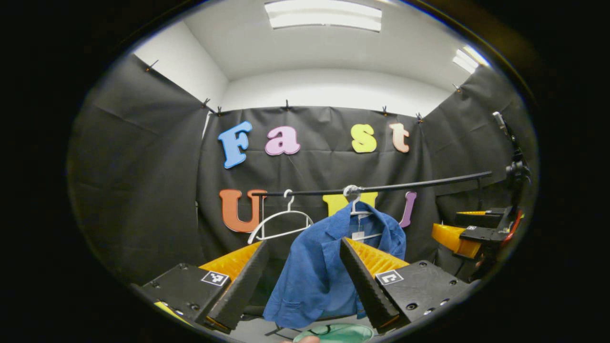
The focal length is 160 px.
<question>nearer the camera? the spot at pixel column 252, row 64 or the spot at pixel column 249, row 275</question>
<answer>the spot at pixel column 249, row 275</answer>
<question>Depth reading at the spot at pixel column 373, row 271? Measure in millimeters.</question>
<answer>78 millimeters</answer>
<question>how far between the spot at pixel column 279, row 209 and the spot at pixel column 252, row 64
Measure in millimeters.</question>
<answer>2521 millimeters</answer>
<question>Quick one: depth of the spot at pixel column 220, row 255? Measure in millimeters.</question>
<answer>752 millimeters</answer>
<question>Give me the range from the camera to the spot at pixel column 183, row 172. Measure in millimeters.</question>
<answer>688 millimeters</answer>
